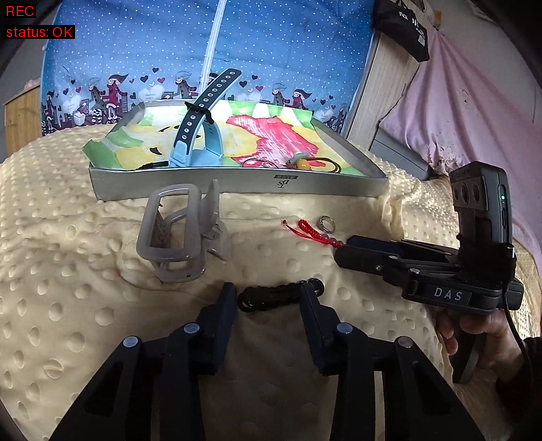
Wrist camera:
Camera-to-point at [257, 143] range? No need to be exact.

287 mm.

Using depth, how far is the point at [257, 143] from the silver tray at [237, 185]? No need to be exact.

139 mm.

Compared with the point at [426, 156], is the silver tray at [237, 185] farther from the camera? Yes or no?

No.

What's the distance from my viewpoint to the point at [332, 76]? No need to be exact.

706 mm.

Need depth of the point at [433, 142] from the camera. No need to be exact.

746 mm.

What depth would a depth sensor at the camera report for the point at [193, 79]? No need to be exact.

568 mm.

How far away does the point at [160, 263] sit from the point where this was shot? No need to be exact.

110 mm.

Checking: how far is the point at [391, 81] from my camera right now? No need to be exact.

840 mm.

